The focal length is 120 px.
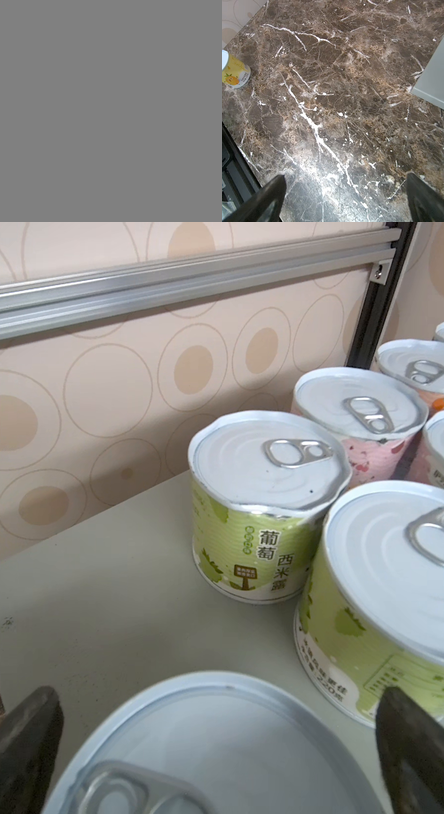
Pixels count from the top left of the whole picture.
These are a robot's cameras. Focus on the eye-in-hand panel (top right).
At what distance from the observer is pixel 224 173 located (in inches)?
12.60

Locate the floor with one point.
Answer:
[340, 96]

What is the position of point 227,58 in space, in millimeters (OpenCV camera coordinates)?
(-266, -126, 345)

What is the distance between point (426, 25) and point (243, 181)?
20.70 inches

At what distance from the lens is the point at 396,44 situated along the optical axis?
10.67 inches

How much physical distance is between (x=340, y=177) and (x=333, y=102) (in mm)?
143

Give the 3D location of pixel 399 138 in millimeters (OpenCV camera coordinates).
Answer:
(124, 47, 218)

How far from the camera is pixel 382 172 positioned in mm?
213

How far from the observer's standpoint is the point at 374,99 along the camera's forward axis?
0.253m

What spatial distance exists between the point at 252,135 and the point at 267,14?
15.82 inches

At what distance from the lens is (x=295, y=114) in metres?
0.305

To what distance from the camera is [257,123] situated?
33.5 centimetres

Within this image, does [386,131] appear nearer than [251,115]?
Yes

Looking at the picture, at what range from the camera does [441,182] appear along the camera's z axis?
7.17 inches

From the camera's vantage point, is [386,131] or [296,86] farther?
[296,86]

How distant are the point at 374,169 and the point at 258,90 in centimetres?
35.0

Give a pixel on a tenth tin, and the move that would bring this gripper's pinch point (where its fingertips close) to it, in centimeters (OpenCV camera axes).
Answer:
[227,69], offset (-27.5, -15.0, 25.0)

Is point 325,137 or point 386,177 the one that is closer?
point 386,177

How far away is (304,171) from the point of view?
0.261 metres
